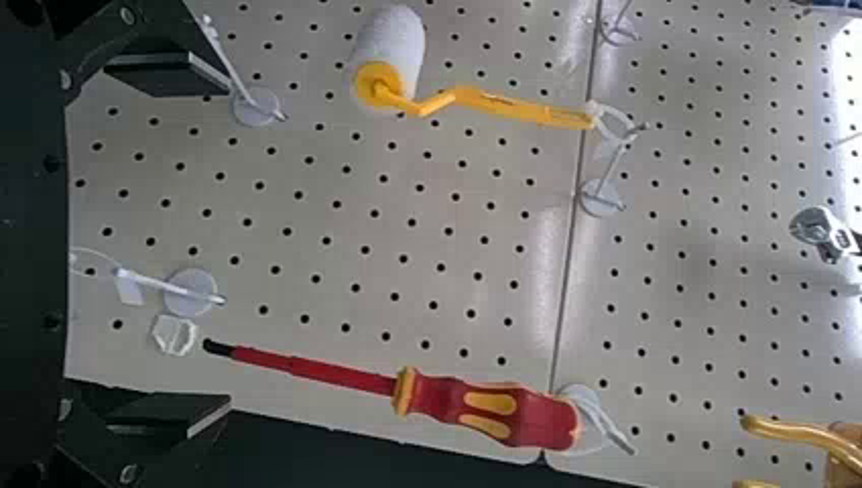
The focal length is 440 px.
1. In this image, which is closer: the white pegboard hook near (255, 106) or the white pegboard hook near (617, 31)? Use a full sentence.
Of the white pegboard hook near (255, 106) and the white pegboard hook near (617, 31), the lower depth value goes to the white pegboard hook near (255, 106).
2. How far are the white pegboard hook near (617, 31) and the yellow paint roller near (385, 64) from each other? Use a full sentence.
Between the white pegboard hook near (617, 31) and the yellow paint roller near (385, 64), the distance is 290 mm.
